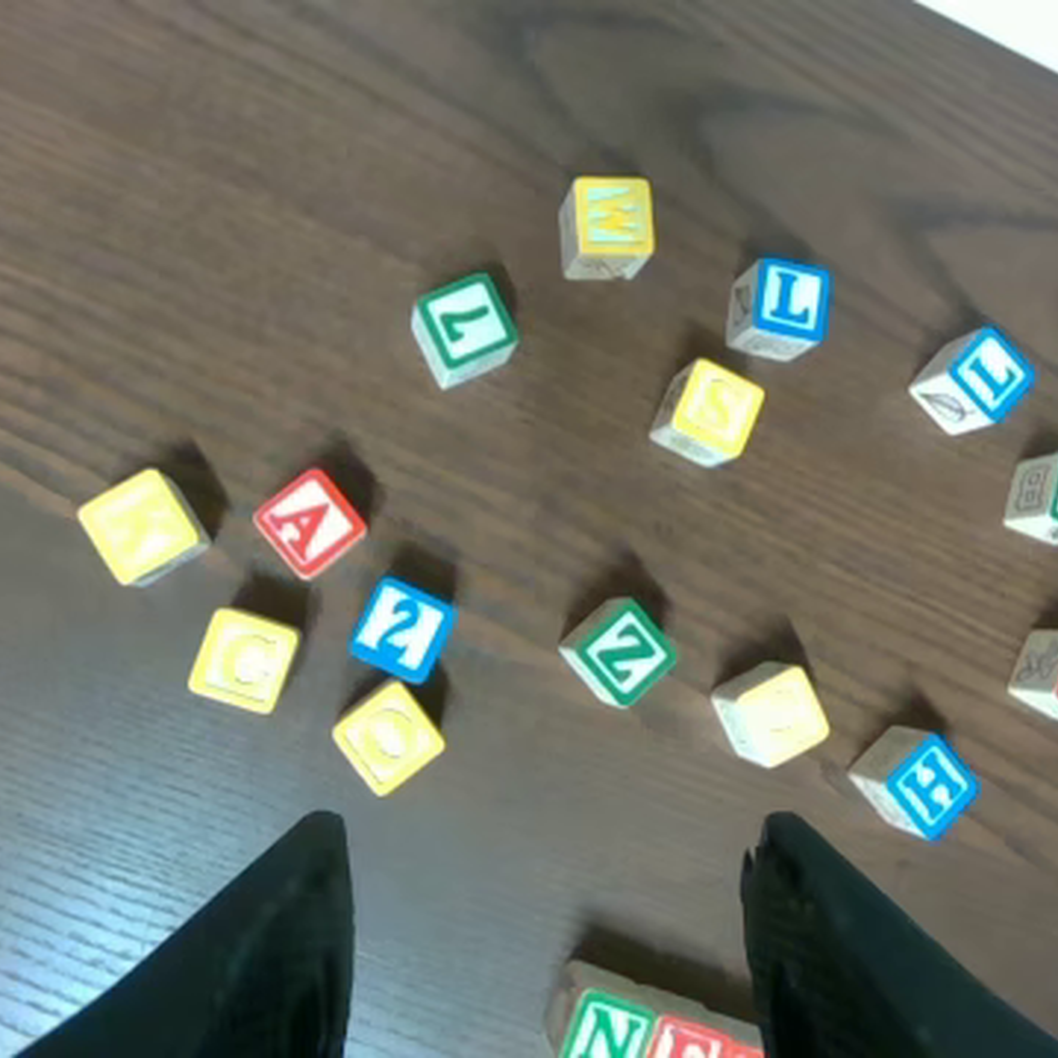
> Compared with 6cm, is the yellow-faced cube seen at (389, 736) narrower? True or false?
True.
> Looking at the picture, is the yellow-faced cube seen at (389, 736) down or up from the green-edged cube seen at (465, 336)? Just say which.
Down.
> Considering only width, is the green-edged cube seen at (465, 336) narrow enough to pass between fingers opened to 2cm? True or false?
False.
